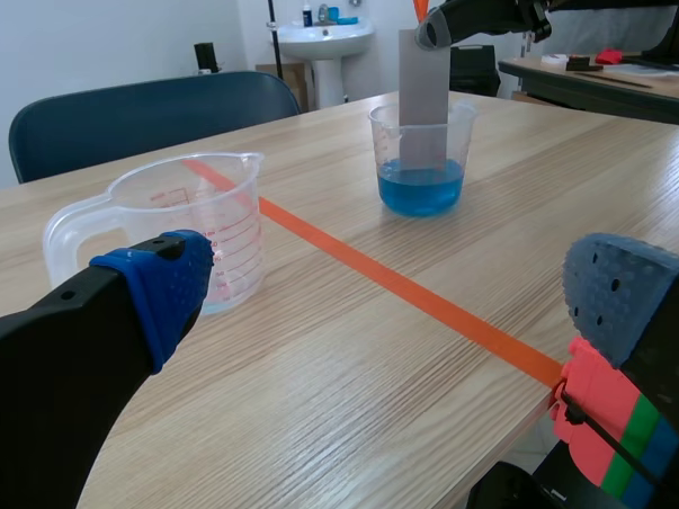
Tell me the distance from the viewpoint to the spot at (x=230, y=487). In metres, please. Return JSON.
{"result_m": 0.188}
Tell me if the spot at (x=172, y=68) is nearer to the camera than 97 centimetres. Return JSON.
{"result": false}
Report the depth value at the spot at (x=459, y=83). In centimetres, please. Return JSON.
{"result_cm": 235.2}
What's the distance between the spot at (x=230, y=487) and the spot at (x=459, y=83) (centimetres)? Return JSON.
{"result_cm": 248.6}
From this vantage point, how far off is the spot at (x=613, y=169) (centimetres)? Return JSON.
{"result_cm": 47.5}
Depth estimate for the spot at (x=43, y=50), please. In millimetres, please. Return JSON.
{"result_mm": 1622}
